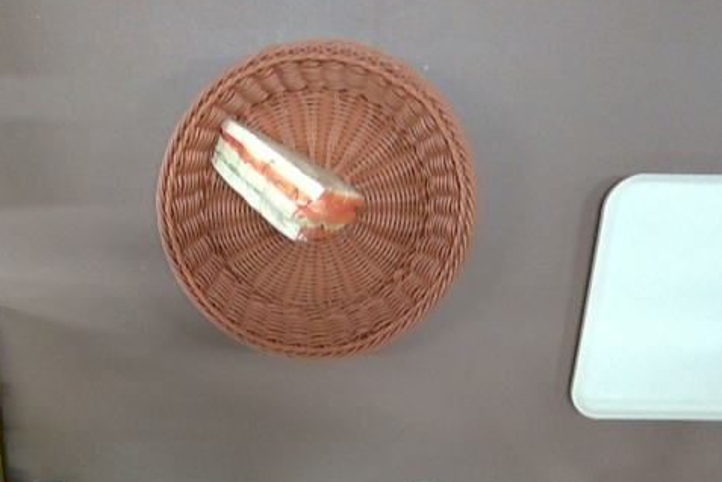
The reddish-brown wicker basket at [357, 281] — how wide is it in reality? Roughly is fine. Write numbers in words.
Two hundred ninety-two millimetres.
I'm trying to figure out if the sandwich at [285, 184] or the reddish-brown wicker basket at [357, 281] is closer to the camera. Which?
The sandwich.
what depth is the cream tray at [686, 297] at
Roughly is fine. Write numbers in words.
Six hundred nine millimetres.
